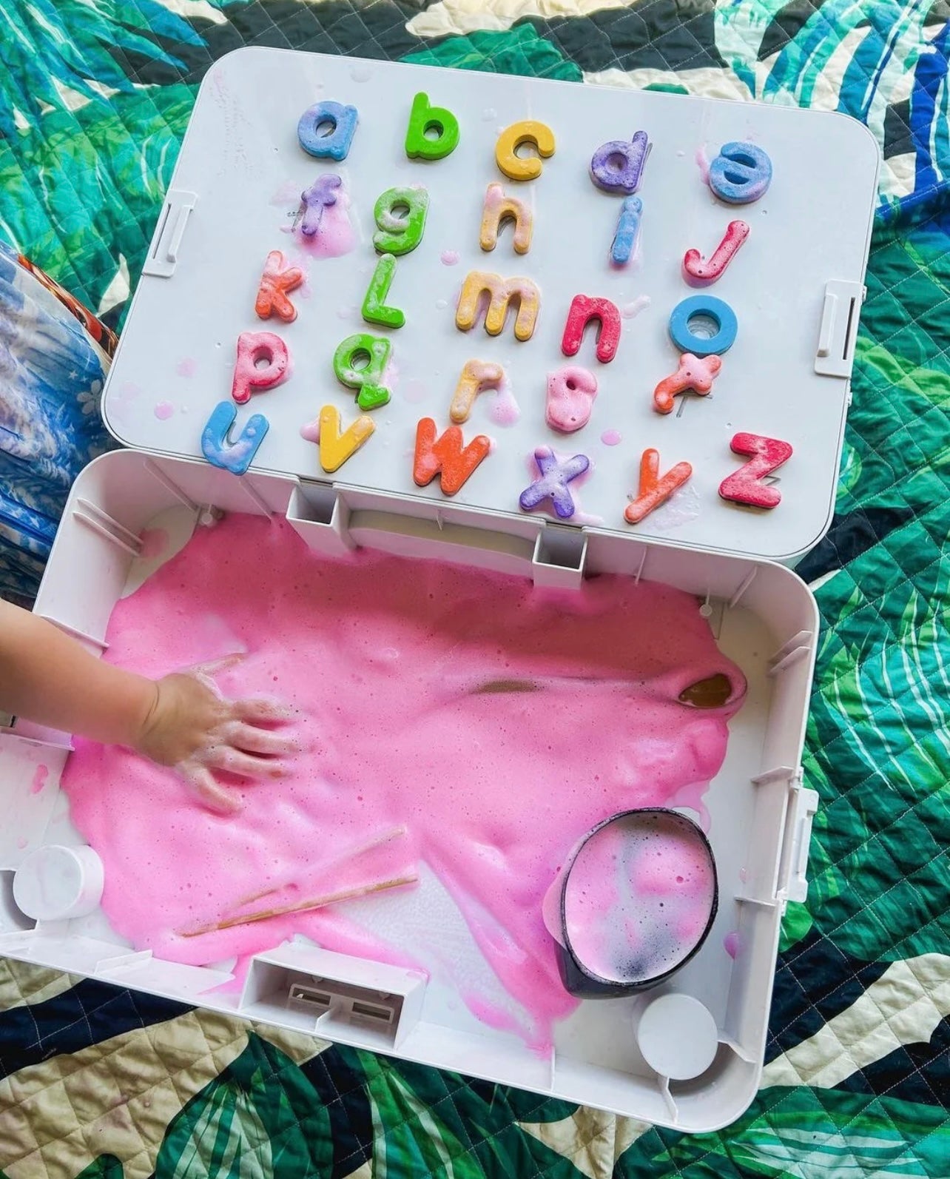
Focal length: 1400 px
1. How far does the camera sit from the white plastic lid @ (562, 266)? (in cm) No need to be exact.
85 centimeters.
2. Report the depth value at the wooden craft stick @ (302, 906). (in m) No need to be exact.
0.83 meters.
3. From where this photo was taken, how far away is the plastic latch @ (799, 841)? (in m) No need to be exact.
0.76 meters.
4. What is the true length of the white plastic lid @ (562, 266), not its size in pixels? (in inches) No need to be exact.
17 inches.
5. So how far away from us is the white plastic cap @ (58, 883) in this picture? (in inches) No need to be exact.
32 inches.
